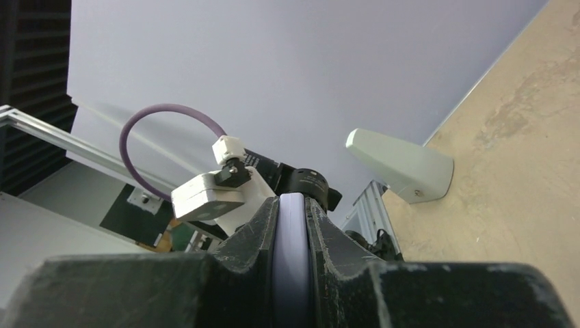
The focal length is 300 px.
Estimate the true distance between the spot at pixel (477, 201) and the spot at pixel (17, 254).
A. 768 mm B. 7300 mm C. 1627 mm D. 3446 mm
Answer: D
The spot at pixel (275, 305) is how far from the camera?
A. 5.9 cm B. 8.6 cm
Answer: B
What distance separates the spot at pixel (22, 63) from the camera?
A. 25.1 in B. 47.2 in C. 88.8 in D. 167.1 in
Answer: C
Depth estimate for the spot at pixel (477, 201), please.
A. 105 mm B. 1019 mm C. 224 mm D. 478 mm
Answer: D
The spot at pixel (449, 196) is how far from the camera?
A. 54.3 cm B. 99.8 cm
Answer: A
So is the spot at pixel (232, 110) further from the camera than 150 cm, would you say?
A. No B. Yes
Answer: A
